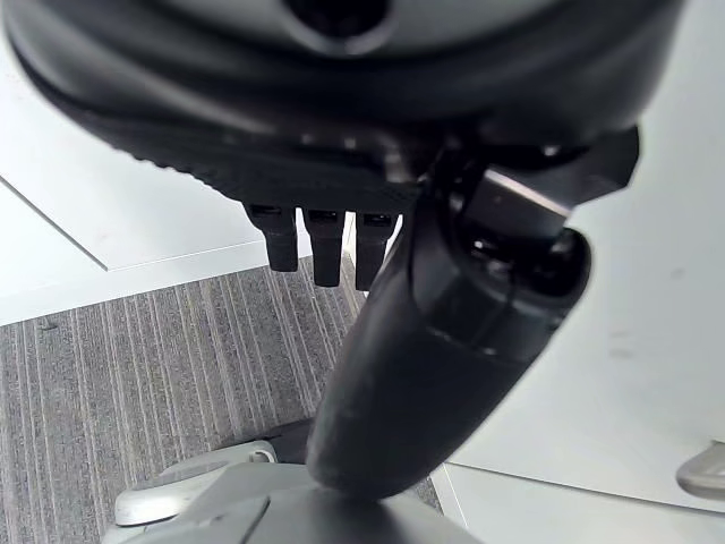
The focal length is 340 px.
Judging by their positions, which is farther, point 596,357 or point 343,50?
point 596,357

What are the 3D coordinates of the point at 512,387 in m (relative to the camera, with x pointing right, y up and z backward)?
(0.024, -0.018, -0.061)

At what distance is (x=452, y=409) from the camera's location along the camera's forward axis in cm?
6.3

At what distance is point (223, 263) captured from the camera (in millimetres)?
650

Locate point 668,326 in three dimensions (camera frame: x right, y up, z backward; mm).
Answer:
(109, -16, -129)

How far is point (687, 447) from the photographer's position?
0.135 metres

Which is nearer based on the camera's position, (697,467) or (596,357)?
(697,467)

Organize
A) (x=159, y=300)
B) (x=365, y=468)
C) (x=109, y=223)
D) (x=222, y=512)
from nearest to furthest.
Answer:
1. (x=365, y=468)
2. (x=222, y=512)
3. (x=109, y=223)
4. (x=159, y=300)

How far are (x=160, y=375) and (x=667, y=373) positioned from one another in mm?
691

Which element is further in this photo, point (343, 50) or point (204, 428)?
point (204, 428)

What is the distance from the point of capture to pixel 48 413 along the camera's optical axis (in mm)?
558

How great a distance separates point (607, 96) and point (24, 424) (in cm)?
81.8

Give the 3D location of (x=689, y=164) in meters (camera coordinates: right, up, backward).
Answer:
(0.095, 0.037, -0.105)

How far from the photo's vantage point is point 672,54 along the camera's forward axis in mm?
97

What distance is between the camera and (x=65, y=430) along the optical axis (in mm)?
554

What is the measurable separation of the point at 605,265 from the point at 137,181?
0.479 m

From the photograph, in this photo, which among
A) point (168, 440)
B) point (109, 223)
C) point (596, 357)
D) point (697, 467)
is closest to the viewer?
point (697, 467)

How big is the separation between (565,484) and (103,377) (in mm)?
692

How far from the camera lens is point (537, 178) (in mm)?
50

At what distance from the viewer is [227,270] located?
679 millimetres

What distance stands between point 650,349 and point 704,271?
4.2cm

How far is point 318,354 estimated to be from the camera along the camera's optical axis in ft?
2.169

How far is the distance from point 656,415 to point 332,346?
567mm
